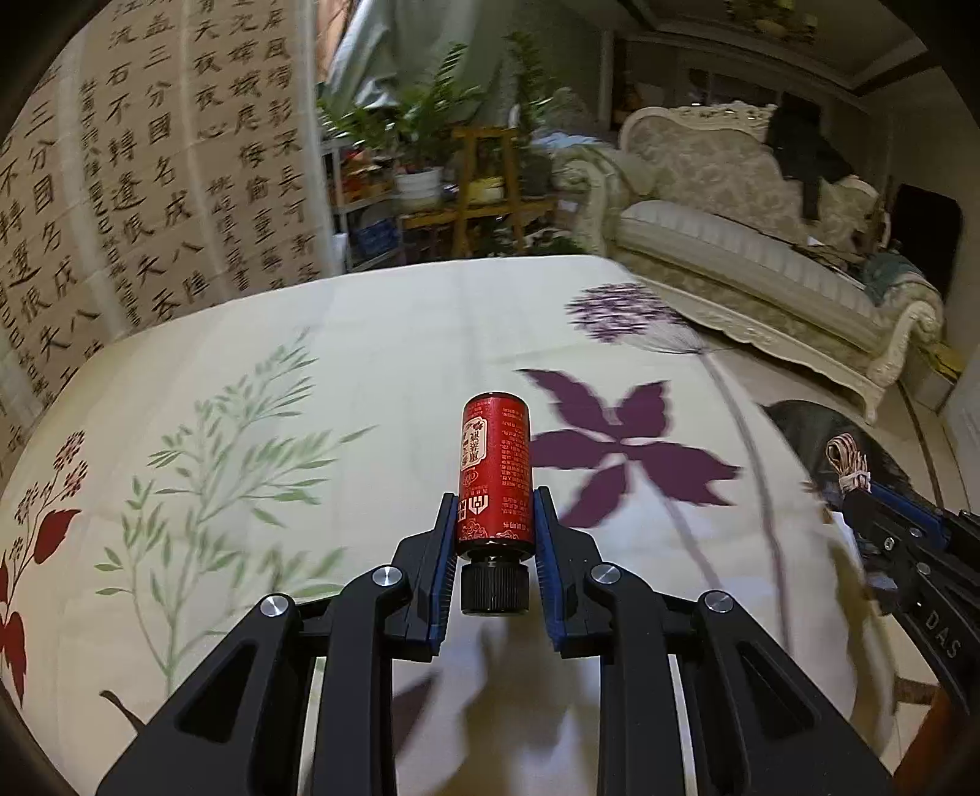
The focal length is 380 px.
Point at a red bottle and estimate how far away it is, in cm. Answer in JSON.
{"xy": [495, 531], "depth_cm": 9.9}
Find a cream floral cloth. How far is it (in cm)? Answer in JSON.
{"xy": [236, 452], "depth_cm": 19.1}
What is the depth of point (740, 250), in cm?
112.2
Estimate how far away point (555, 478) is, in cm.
18.2
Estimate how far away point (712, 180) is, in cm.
143.8
